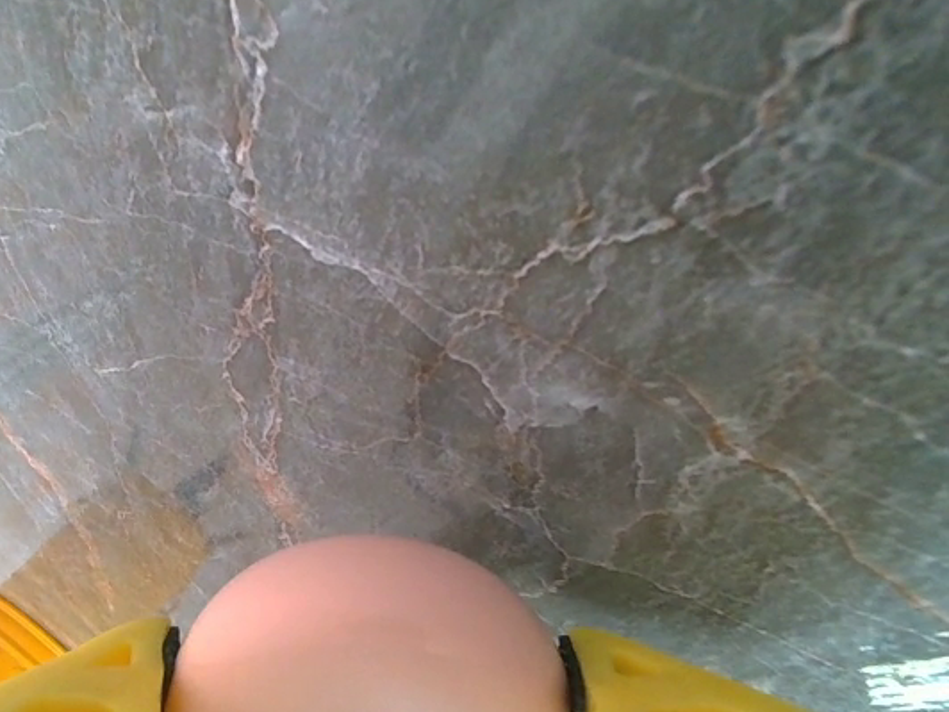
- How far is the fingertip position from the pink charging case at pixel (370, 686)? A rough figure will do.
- 0.02 m
